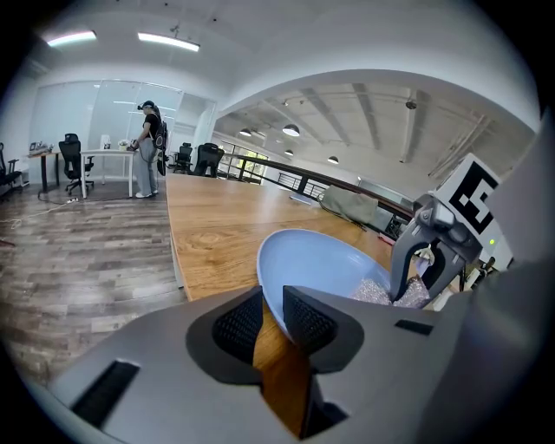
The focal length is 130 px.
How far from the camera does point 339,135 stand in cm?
434.2

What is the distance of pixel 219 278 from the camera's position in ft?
0.462

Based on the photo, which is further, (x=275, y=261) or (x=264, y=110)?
(x=264, y=110)

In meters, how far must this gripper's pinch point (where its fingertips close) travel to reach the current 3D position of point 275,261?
0.067

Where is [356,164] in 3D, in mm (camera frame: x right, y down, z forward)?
(3486, -2452, 4749)

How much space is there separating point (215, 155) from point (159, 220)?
148.9cm

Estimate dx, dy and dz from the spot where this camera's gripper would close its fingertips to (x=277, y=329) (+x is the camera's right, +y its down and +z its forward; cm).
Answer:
(-0.5, 5.1, -0.4)

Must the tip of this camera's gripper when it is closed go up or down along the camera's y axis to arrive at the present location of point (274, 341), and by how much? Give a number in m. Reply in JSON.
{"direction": "down", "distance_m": 0.055}

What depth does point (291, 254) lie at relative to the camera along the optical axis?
20.6 cm

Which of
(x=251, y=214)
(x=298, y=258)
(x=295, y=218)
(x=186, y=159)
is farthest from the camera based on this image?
(x=186, y=159)

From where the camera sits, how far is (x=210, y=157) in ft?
6.830

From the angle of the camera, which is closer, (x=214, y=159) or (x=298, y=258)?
(x=298, y=258)

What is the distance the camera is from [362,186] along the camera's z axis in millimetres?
4991

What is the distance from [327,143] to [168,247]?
21.913ft

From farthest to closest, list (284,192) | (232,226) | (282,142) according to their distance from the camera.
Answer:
(282,142) → (284,192) → (232,226)

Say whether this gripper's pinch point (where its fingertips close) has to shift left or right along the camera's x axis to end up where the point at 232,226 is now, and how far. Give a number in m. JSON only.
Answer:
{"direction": "left", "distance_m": 0.095}

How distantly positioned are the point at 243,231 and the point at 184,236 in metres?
0.109

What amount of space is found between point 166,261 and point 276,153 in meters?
6.361

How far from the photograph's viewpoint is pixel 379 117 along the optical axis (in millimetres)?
2546

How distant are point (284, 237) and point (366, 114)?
16.080ft

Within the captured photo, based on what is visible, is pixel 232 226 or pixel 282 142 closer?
pixel 232 226

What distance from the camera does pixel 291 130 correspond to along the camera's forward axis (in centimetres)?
313.1

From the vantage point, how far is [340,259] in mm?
233

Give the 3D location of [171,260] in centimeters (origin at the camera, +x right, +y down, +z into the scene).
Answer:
(-88.5, 33.2, 92.5)

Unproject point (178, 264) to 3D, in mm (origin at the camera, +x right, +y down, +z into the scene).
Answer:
(-124, 54, 142)

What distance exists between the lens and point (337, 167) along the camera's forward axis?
5258mm

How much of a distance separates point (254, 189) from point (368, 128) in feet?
16.836
